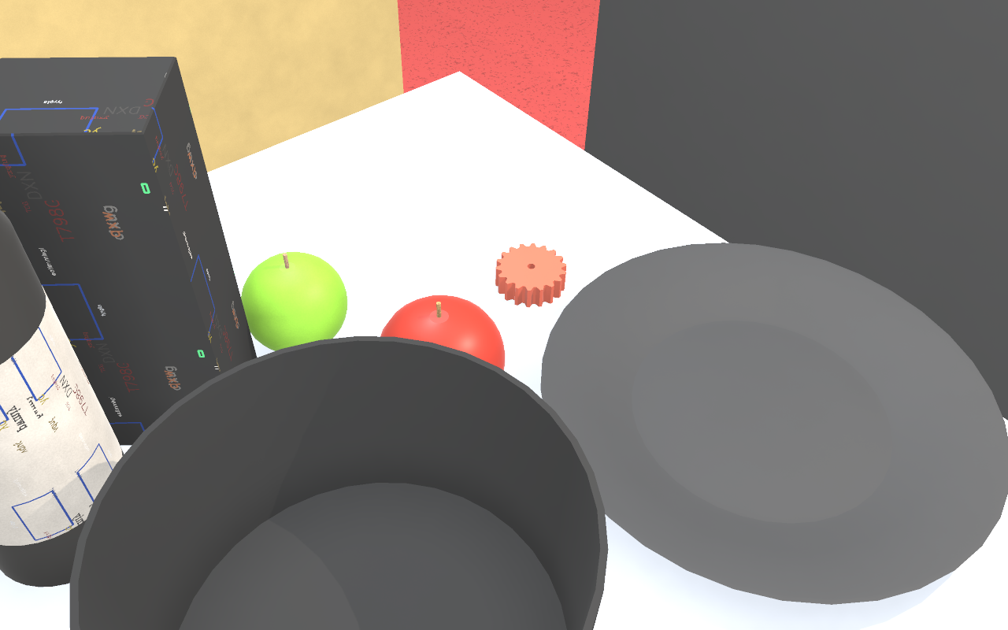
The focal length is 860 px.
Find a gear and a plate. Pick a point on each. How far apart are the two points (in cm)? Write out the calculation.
Gear: pixel (530, 275), depth ≈ 58.0 cm
Plate: pixel (779, 423), depth ≈ 51.0 cm
Gap across the image ≈ 17.2 cm
Depth gap = 58.0 - 51.0 = 7.0 cm
Total distance = √(gap across the image² + depth gap²) = √(17.2² + 7.0²) = 18.6 cm
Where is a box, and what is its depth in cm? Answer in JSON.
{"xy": [121, 227], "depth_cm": 38.3}
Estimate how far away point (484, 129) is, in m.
0.73
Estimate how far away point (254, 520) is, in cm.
44.9
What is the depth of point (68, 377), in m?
0.38
